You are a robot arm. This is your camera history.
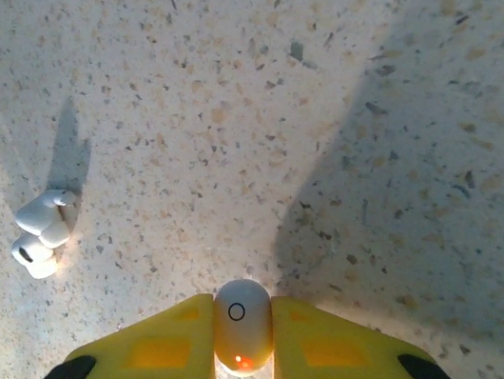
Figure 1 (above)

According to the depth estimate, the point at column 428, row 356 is 6.4 centimetres from the camera.
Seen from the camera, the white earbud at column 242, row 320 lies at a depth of 8.6 centimetres.
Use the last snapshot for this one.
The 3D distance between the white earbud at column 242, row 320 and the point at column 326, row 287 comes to 2.1 centimetres.
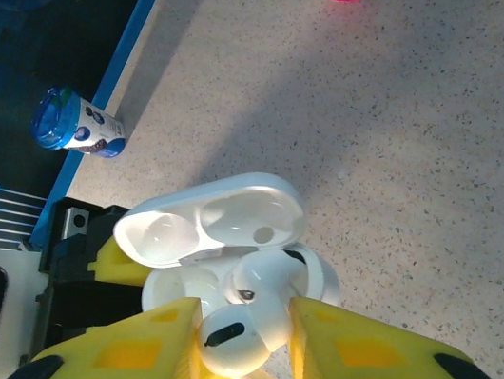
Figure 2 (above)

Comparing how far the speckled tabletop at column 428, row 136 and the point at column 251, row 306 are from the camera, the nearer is the point at column 251, row 306.
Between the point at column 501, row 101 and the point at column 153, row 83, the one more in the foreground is the point at column 501, row 101.
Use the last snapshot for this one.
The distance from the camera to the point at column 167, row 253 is 11.4 centimetres.
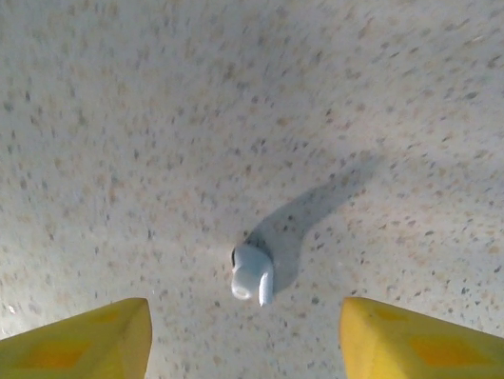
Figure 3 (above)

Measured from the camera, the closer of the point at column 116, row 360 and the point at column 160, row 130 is the point at column 116, row 360.
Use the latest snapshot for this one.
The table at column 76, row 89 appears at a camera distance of 14.7 centimetres.
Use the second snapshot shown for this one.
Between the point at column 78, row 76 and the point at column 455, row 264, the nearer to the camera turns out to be the point at column 455, row 264.
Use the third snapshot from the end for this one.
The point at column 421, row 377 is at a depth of 5.8 centimetres.
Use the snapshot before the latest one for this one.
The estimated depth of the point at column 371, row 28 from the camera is 37.5 centimetres.
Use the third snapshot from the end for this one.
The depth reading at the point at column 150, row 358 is 7.2 centimetres.
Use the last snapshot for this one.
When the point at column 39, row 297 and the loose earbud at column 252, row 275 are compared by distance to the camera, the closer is the loose earbud at column 252, row 275.
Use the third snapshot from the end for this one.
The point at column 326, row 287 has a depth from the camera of 9.1 centimetres.
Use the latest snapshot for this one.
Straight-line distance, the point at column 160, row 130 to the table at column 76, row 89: 3.8 centimetres.
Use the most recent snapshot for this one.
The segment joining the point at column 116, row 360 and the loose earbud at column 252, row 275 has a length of 8.8 centimetres.
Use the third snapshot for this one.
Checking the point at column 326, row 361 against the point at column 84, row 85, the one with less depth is the point at column 84, row 85.
